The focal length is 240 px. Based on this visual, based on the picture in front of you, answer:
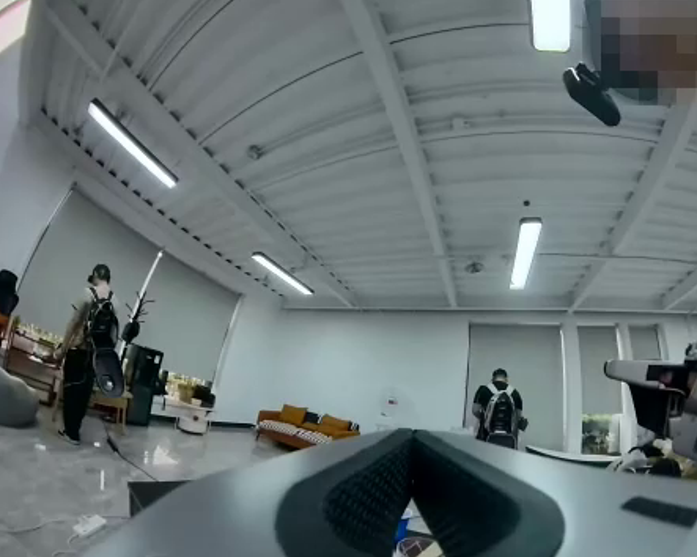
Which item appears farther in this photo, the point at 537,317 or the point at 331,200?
the point at 537,317

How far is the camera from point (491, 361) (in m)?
3.003

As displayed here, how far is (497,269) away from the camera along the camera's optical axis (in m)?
2.665

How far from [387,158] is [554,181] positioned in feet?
4.577

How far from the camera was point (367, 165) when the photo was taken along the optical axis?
2008 mm

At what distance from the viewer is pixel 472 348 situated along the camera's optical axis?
3.247m

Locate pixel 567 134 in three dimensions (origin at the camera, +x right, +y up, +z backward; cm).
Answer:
(141.7, 111.1, -112.5)

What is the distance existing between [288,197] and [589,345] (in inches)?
180.87

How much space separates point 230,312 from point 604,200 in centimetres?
576.0

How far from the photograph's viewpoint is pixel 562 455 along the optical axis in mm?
1463

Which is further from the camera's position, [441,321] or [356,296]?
[356,296]

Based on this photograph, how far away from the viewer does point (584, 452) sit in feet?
5.469

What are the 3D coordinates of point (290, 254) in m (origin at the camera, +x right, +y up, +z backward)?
(-0.767, 0.325, -3.237)

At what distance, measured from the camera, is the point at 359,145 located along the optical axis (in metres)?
1.850

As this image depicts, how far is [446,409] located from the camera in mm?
2921

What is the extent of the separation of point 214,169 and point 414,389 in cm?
379.2

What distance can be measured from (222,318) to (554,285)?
18.547 ft

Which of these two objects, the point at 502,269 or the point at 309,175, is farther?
the point at 502,269

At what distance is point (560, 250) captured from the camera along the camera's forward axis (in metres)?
2.006

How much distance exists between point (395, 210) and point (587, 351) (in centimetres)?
351.4

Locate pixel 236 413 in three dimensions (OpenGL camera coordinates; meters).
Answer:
(-2.284, -2.471, -4.133)
